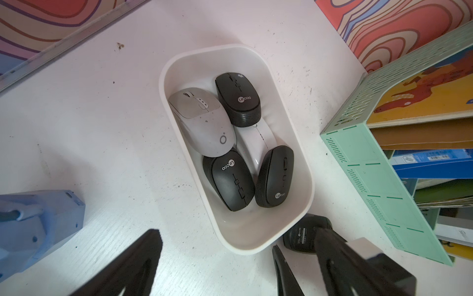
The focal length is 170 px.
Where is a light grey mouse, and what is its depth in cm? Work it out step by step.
Position in the image: (199, 112)
Endpoints: (188, 88), (219, 156)
Size in pixels = sqrt((219 - 188)^2 + (156 - 88)^2) = 75 px
True size: about 10.1 cm
Distance = focal length * true size / size in pixels = 170 * 10.1 / 75 = 22.9 cm
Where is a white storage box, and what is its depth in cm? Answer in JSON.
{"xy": [258, 224], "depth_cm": 25.3}
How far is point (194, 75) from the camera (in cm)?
24.9
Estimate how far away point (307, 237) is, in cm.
27.3
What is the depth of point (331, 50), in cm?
42.2
